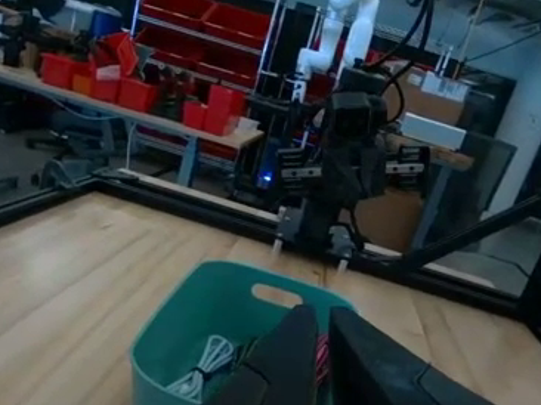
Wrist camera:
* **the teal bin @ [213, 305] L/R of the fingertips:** Left
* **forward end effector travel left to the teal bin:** 0.29 m
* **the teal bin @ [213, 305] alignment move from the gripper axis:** Left: 0.07 m / down: 0.14 m
